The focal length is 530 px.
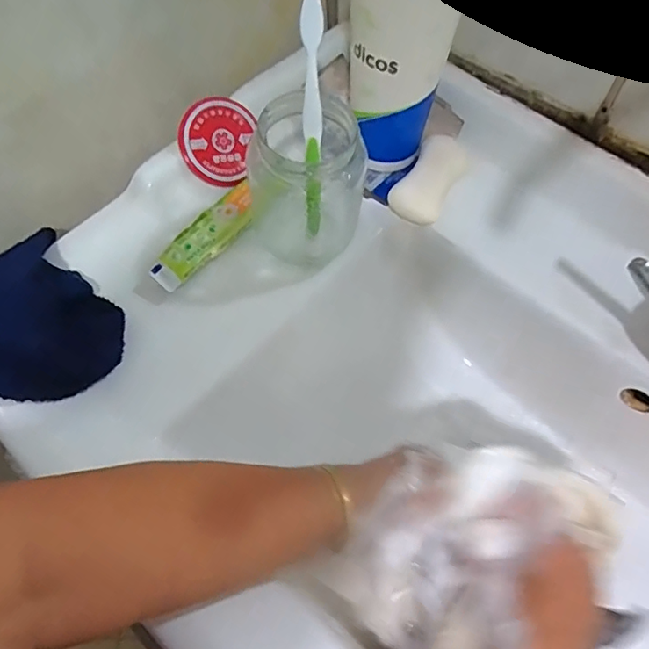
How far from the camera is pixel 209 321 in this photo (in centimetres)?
40.4

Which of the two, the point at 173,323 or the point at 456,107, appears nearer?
the point at 173,323

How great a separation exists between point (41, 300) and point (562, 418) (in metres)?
0.44

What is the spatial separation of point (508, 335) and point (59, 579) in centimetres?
38.1

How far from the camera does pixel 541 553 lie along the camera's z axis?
0.956ft

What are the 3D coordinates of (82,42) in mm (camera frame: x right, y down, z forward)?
(-176, -205, 383)

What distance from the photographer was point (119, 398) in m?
0.37

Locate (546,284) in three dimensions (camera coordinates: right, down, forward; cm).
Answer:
(17.5, -3.1, 41.7)

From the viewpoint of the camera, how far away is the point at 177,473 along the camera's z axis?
0.868ft

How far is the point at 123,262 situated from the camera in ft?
1.36

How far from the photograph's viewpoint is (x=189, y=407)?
1.230 ft

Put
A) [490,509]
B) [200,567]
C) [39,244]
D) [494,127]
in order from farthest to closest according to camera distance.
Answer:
[494,127], [39,244], [490,509], [200,567]

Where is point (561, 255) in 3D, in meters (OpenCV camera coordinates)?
(0.189, -0.054, 0.422)

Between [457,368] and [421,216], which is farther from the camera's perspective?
[457,368]

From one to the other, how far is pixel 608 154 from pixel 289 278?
0.27 m

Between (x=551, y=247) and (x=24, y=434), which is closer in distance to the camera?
(x=24, y=434)

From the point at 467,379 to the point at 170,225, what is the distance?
11.97 inches

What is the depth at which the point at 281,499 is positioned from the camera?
27.8cm

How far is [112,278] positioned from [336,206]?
0.601 ft

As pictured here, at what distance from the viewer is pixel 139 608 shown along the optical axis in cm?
23.0

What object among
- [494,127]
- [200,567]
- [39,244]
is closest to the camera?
[200,567]

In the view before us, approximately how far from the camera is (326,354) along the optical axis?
1.395 feet

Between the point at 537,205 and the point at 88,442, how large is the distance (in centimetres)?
38.7
